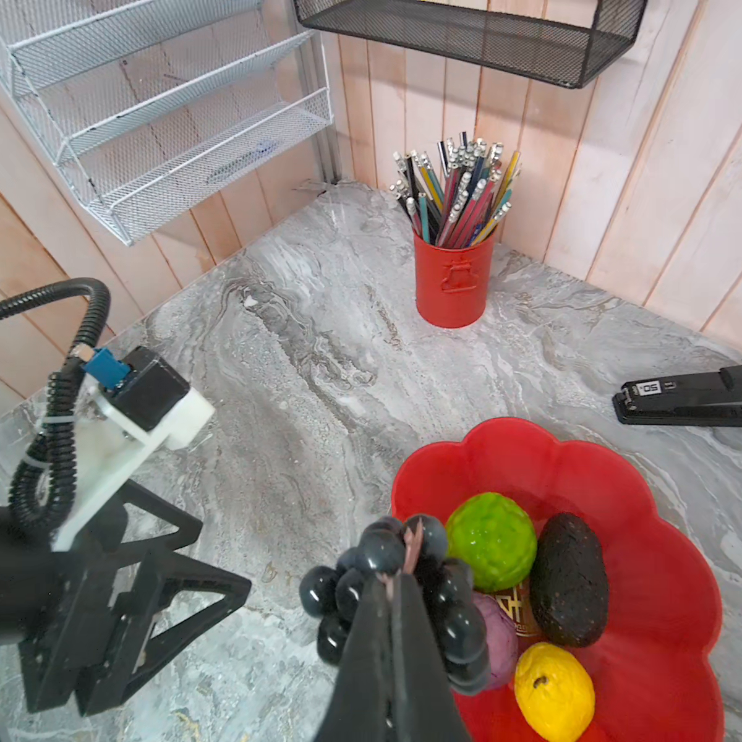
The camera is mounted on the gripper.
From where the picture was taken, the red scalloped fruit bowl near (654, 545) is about 0.329 metres away.
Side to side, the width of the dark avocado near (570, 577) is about 0.055 metres.
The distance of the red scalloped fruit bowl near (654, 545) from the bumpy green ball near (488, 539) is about 0.137 metres.
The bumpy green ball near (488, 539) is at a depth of 0.313 metres.
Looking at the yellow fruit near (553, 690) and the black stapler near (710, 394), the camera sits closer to the yellow fruit.
